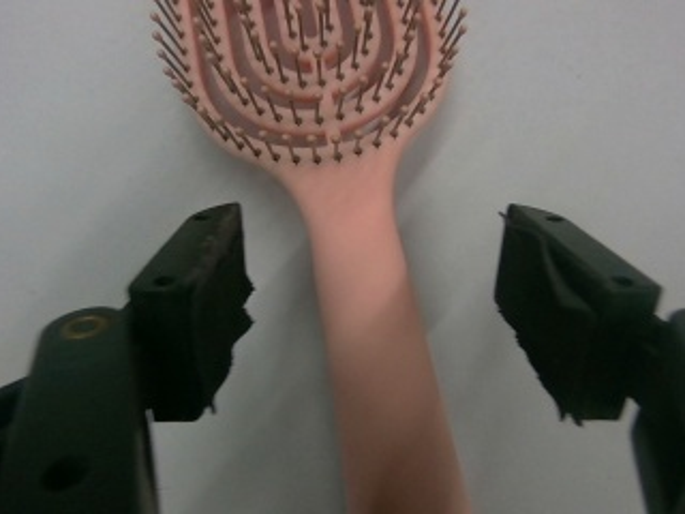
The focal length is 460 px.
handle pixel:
(x=367, y=322)
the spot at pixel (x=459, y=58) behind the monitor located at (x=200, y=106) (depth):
no monitor in this image
